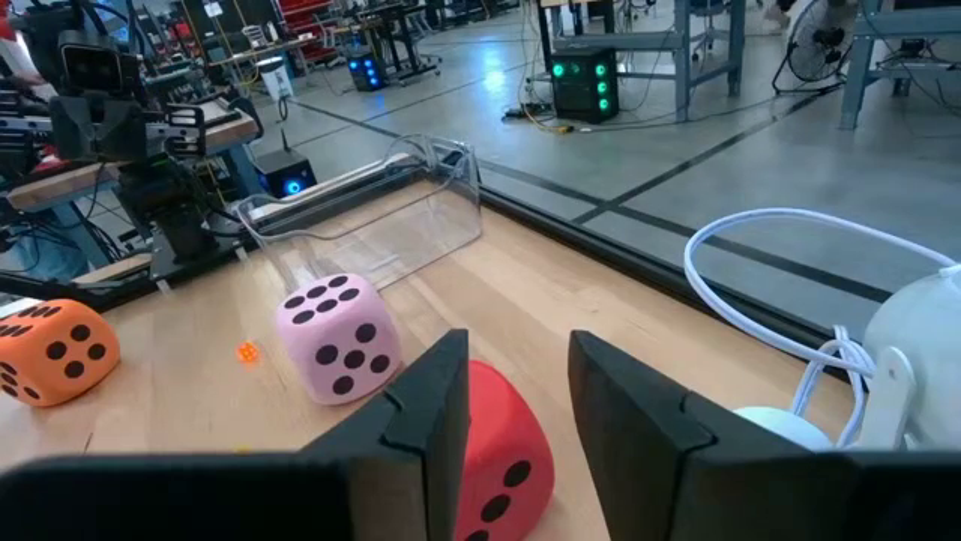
Q: Assuming the pink die at x=335, y=328 and the red die at x=508, y=460 were identical in real size, which would cover more pixels, the red die at x=508, y=460 or the pink die at x=335, y=328?
A: The red die
Q: Would an on-camera flash light the red die at x=508, y=460 more strongly than the pink die at x=335, y=328?
A: Yes
Q: If we keep only the pixel columns to the right of the pink die at x=335, y=328's center, is the red die at x=508, y=460's center kept?
A: Yes
Q: To crop this photo so the red die at x=508, y=460 stays in but the pink die at x=335, y=328 is cut off, which side should I trim from, right or left?
A: Left
Q: Trimming the image from the top edge downward, which of the red die at x=508, y=460 or the pink die at x=335, y=328 stays visible longer?
A: The red die
